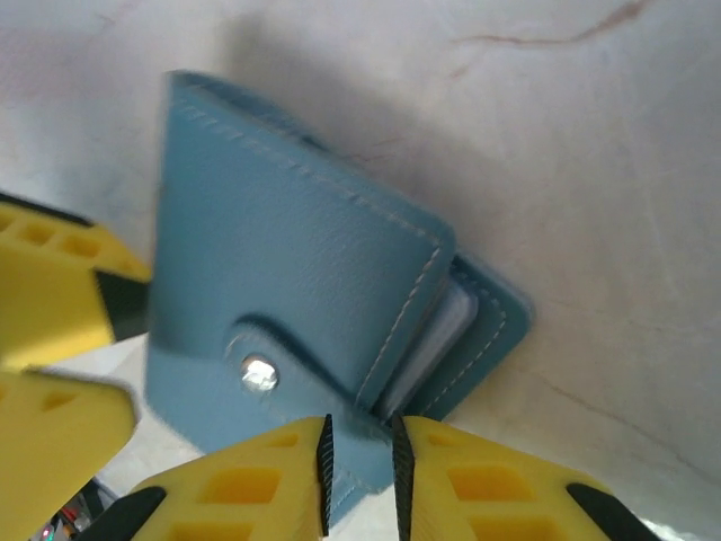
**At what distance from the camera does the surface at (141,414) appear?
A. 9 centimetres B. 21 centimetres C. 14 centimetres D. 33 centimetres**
B

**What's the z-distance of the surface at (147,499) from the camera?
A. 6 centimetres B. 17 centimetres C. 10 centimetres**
A

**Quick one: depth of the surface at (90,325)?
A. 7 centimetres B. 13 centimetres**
B

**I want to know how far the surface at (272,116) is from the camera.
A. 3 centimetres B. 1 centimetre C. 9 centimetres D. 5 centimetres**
C

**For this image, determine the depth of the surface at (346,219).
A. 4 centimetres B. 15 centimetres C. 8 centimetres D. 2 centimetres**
C

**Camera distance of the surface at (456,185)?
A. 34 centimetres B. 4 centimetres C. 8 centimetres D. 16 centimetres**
C

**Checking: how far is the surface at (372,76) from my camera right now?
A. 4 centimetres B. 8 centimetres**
B

